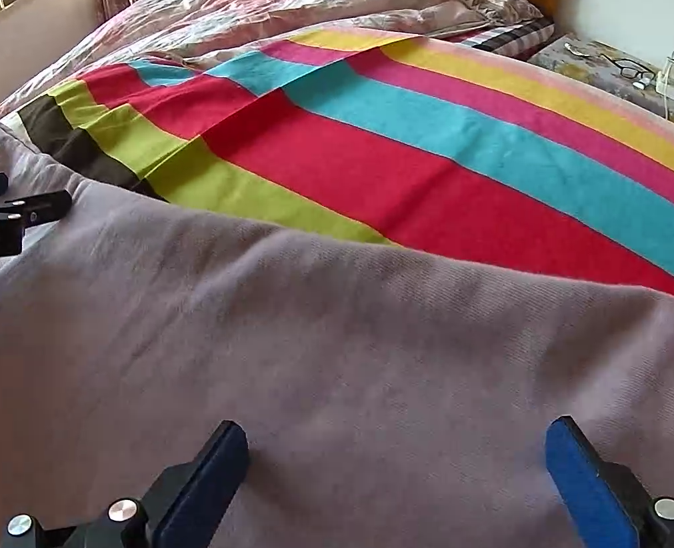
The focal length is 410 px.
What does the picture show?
A gripper's black and blue fingers are held over a plain greyish-mauve cloth, with a colourful striped fabric and floral bedding behind it.
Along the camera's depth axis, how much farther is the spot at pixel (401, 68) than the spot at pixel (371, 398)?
177mm
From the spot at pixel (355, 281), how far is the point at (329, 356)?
25mm
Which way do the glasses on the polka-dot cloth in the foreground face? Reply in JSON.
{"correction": "The cloth in the foreground is plain greyish-mauve, not polka-dot, and the glasses are on a surface in the background at the upper right."}
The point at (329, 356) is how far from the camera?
129mm
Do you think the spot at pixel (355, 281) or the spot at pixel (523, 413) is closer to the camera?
the spot at pixel (523, 413)
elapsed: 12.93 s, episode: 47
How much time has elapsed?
12.93 s have elapsed.
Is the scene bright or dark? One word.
Bright
